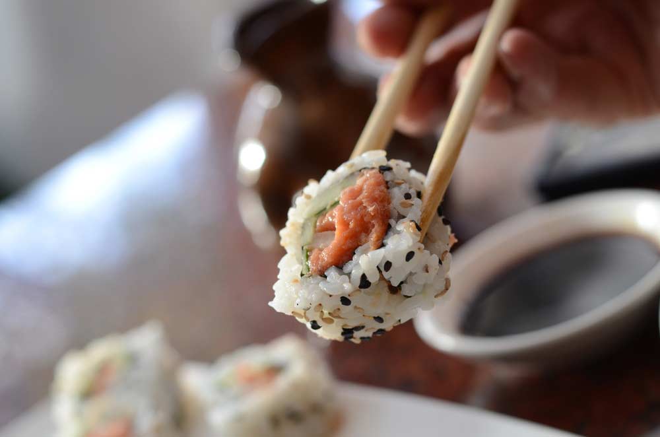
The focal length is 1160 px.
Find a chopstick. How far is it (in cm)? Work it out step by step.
Pixel: (400, 83)
Edge pixels: (352, 158), (443, 5)
Size in the image = sqrt((443 - 352)^2 + (158 - 5)^2) = 178 px
Actual size ≈ 4.7 cm
Depth = focal length * actual size / size in the image = 1160 * 4.7 / 178 = 30.6 cm
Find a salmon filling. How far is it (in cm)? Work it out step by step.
Pixel: (353, 222)
Edge pixels: (316, 273), (383, 178)
Size in the image = sqrt((383 - 316)^2 + (273 - 178)^2) = 116 px
Actual size ≈ 2.5 cm
Depth = focal length * actual size / size in the image = 1160 * 2.5 / 116 = 25.0 cm
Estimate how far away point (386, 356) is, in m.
0.403
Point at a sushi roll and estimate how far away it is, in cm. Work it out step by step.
Pixel: (362, 251)
Edge pixels: (317, 333), (409, 165)
Size in the image = sqrt((409 - 317)^2 + (333 - 165)^2) = 192 px
Actual size ≈ 4.2 cm
Depth = focal length * actual size / size in the image = 1160 * 4.2 / 192 = 25.4 cm
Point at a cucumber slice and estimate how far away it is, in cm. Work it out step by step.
Pixel: (321, 208)
Edge pixels: (300, 274), (356, 171)
Size in the image = sqrt((356 - 300)^2 + (274 - 171)^2) = 117 px
Actual size ≈ 2.7 cm
Depth = focal length * actual size / size in the image = 1160 * 2.7 / 117 = 26.8 cm
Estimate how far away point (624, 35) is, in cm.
39.4
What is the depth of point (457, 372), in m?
0.377
